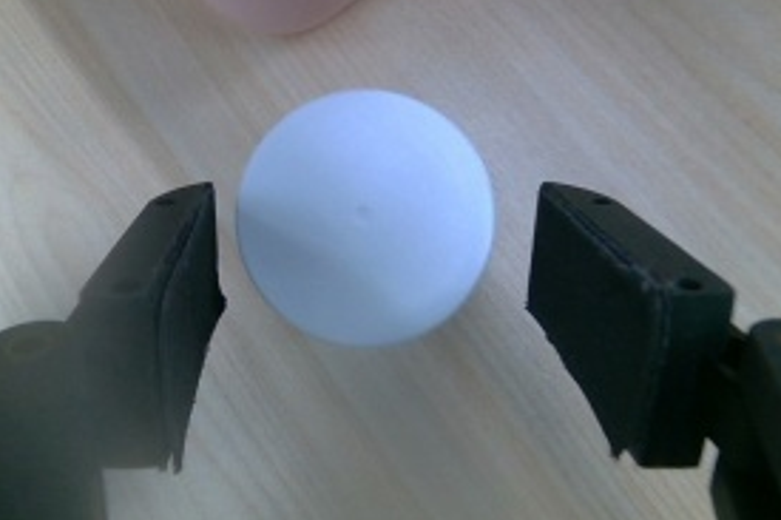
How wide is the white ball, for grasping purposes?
approximately 40 millimetres
